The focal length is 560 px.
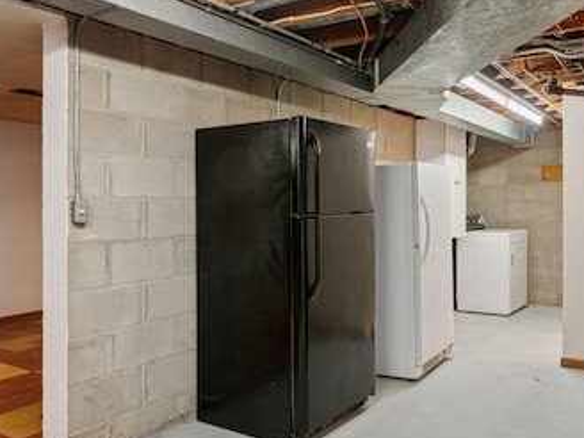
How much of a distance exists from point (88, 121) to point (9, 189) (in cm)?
392

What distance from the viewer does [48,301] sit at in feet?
9.51

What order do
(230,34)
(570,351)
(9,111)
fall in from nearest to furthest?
(230,34), (570,351), (9,111)

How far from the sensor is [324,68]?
3638 millimetres

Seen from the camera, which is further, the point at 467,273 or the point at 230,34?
the point at 467,273

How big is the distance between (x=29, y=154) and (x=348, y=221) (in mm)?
4471

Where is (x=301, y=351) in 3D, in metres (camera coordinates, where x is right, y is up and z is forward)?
(0.06, -0.71, 3.00)

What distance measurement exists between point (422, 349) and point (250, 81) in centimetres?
231

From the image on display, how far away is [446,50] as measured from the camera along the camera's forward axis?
2827 millimetres

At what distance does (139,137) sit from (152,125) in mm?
113

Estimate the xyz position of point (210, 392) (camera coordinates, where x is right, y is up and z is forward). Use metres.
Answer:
(-0.46, -1.02, 3.37)

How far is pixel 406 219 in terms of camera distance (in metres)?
4.05

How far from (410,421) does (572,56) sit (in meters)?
2.67

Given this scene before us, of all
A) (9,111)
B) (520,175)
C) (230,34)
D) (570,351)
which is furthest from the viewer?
(520,175)

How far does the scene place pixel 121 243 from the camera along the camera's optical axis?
3054mm

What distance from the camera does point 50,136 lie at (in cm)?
289

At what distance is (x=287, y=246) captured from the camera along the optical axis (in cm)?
300

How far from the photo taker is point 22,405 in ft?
12.7

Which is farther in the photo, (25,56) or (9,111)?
(9,111)

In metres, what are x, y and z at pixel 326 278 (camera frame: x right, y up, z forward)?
(0.21, -0.34, 3.16)

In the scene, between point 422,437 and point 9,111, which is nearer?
point 422,437

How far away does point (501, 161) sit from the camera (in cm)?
724

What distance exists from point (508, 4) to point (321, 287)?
1730 millimetres
